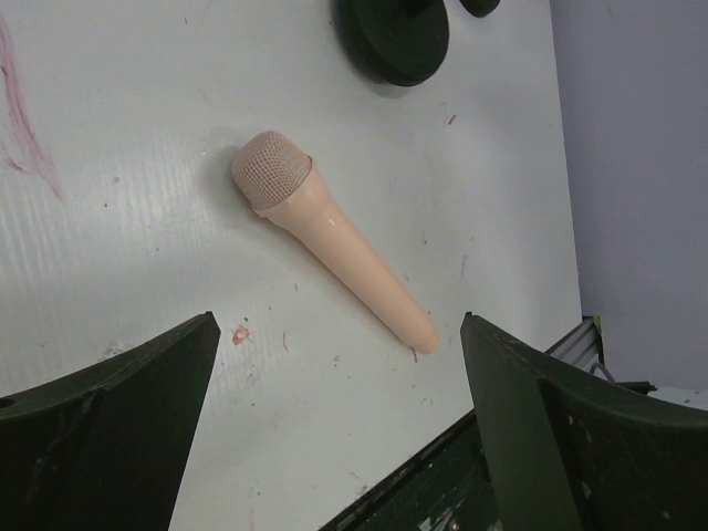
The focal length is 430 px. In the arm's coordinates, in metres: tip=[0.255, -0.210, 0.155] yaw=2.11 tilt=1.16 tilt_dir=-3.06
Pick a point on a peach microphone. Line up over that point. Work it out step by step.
Peach microphone: at (281, 181)
Spot straight below the gripper: (171, 319)
Error right in the picture ≈ 0.043 m
Error up in the picture ≈ 0.079 m
Picture right, in the arm's axes = (cos(yaw), sin(yaw)) = (cos(2.11), sin(2.11)) = (-0.513, 0.858)
Picture up, in the arm's axes = (-sin(yaw), cos(yaw)) = (-0.858, -0.513)
Move = error right × picture right + error up × picture up = 0.043 × (-0.513, 0.858) + 0.079 × (-0.858, -0.513) = (-0.090, -0.004) m
New position = tip + move = (0.255, -0.210) + (-0.090, -0.004) = (0.165, -0.214) m
Length of the move = √((-0.090)² + (-0.004)²) = 0.090 m
Lined up before the move (within 0.02 m)? 0.090 ≥ 0.02, so no
